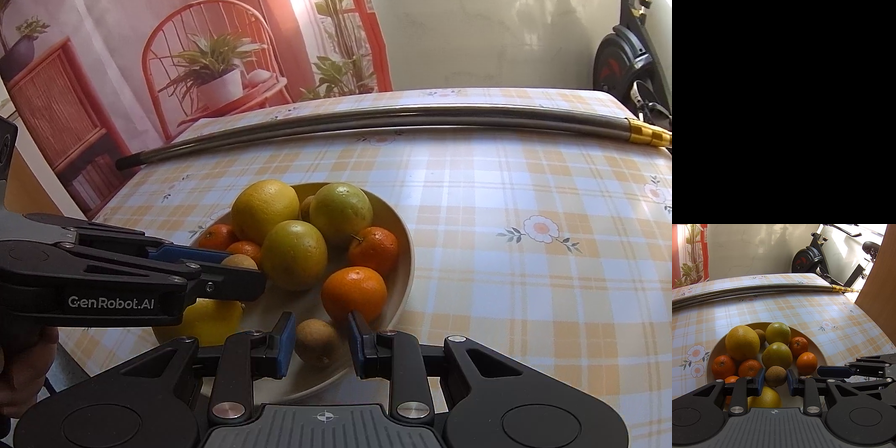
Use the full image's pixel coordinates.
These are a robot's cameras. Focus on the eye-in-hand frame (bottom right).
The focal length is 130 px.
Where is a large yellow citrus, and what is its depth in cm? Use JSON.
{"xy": [742, 342], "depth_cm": 17.9}
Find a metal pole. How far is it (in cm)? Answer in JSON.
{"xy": [742, 288], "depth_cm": 33.1}
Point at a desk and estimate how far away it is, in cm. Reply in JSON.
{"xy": [812, 314], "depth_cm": 33.7}
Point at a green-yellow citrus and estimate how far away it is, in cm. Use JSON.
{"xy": [776, 355], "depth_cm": 18.2}
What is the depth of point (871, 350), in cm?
28.3
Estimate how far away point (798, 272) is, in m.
1.23
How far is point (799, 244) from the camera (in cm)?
122.1
